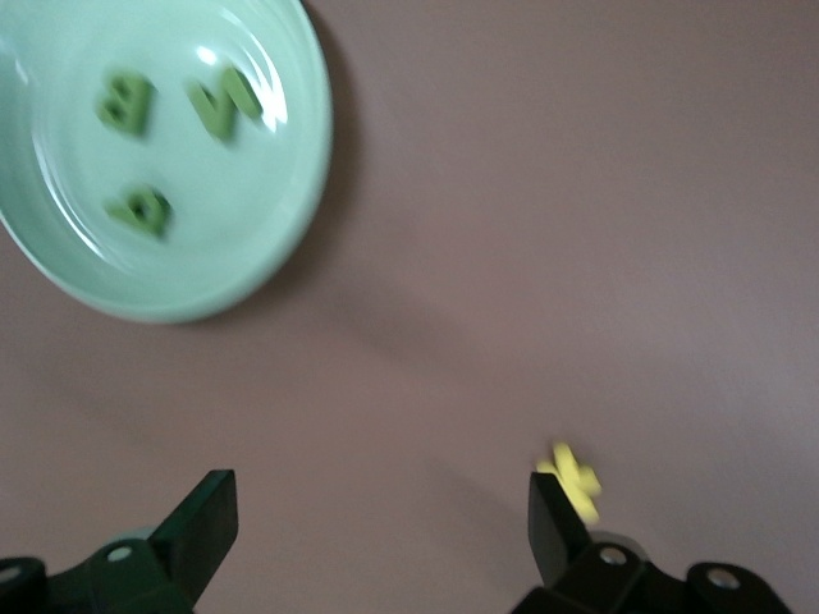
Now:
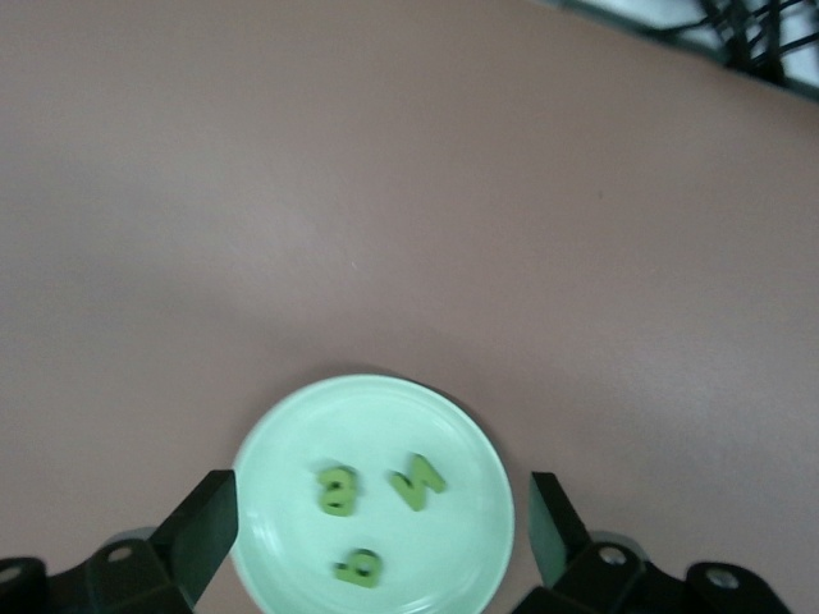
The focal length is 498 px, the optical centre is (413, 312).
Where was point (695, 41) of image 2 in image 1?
out of view
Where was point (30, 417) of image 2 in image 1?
out of view
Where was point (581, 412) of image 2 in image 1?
[470, 36]
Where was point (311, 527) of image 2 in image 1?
[90, 148]
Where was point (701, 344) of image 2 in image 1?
out of view
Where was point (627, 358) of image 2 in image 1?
out of view
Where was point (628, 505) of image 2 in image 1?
[509, 188]
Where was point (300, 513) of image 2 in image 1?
[78, 126]
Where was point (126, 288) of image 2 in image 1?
out of view
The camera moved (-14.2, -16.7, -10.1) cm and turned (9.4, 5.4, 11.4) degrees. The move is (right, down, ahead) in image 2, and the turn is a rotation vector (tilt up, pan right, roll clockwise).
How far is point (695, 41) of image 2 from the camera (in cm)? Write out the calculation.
Same point in image 1: out of view, so can't triangulate
Depth ≈ 35.1 cm
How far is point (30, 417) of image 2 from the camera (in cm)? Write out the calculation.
Same point in image 1: out of view, so can't triangulate
Depth ≈ 38.4 cm
